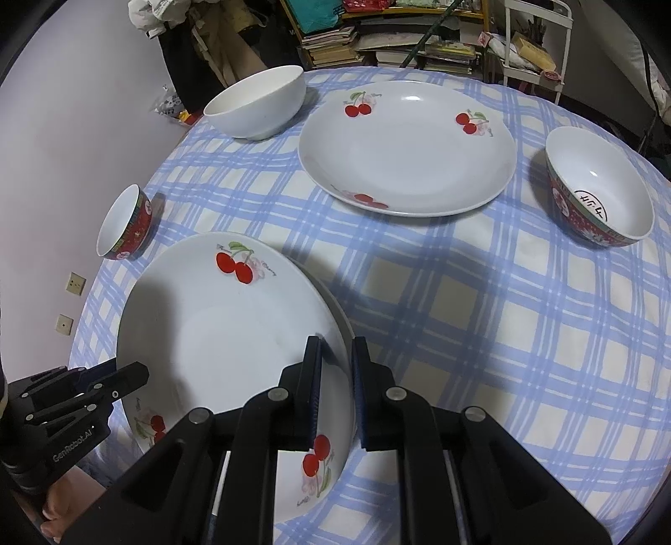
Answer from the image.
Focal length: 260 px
> At what distance from the camera does the white bowl at (260,105) appear? Roughly is fine.
about 223 mm
> Can you tell if point (241,143) is more than 220 mm away from the camera? Write 1 for yes and 0 for no.
1
> What distance is point (391,179) from the camera at? Roughly is fine.
about 202 mm
> Estimate the distance between the camera and point (365,313). Roughly is fine.
about 170 mm
